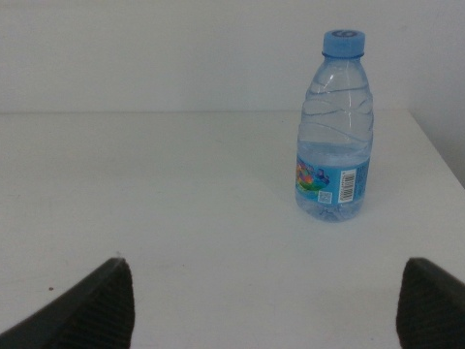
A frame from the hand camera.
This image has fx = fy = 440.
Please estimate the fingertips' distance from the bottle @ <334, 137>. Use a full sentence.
The gap between the jaw tips and the bottle @ <334, 137> is about 10.2 inches.
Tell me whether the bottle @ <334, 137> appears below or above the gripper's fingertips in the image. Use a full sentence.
In the image, the bottle @ <334, 137> is above the gripper's fingertips.
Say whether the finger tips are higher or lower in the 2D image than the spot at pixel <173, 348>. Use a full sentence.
In the 2D image, the finger tips appear higher than the spot at pixel <173, 348>.
